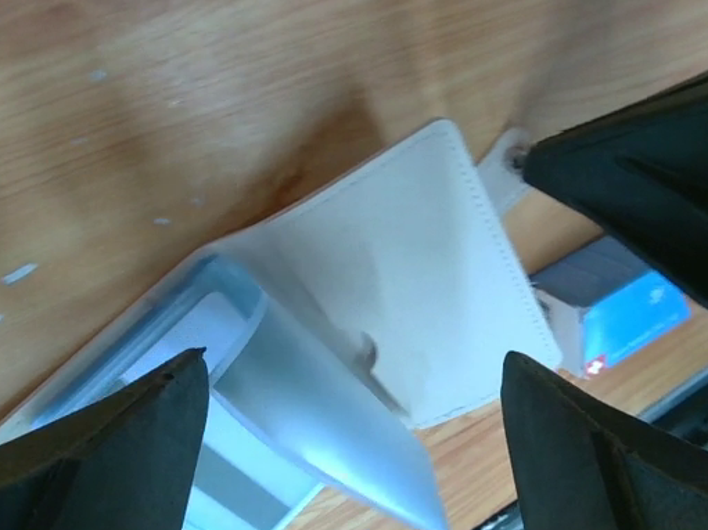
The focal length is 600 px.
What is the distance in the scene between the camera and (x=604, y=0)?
21.7 centimetres

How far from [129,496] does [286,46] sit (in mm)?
123

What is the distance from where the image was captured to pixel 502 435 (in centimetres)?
28.0

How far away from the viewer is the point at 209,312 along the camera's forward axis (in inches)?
6.72

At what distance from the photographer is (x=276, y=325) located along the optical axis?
160 millimetres

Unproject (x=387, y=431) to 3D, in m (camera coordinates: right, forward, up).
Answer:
(0.010, 0.171, -0.048)

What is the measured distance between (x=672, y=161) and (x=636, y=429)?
0.103 meters

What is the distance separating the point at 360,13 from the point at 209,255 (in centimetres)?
8.2

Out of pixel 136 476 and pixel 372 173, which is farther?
pixel 372 173

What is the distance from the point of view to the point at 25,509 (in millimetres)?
66

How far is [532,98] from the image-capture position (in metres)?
0.216

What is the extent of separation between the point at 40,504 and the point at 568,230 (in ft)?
0.738

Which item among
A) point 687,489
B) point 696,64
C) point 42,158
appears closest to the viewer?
point 687,489

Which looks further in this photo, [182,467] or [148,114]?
[148,114]

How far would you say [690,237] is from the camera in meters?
0.172

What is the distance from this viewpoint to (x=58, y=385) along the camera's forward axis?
0.540ft

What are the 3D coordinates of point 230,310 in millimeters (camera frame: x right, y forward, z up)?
(-35, 171, -13)
